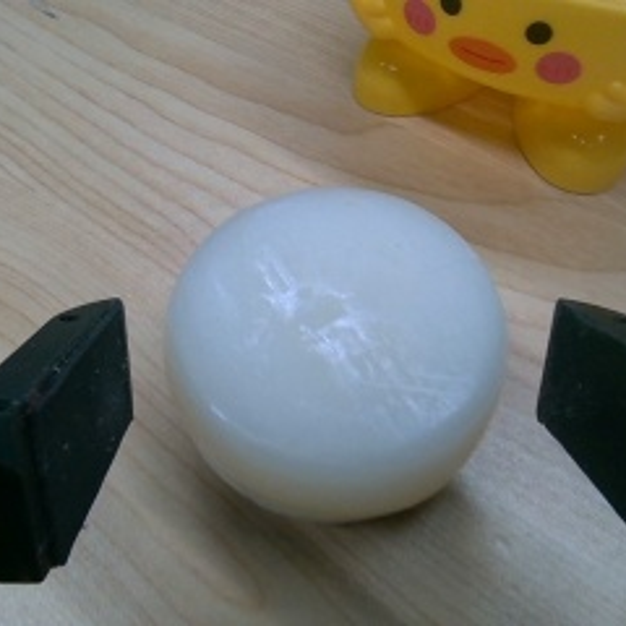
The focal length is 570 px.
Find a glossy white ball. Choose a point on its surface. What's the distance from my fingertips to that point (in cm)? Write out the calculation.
Where the fingertips would meet: at (333, 345), depth ≈ 11.2 cm
Glossy white ball: at (337, 350), depth ≈ 9.7 cm
Forward = object depth - fingertip depth = 9.7 - 11.2 = -1.5 cm
Right of the fingertips ≈ 0.0 cm
Down from the fingertips ≈ 0.0 cm
Total distance = √(forward² + right² + down²) = √((-1.5)² + 0.0² + 0.0²) = 1.5 cm
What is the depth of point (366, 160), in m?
0.171
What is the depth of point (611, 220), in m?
0.157
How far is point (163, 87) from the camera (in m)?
0.190
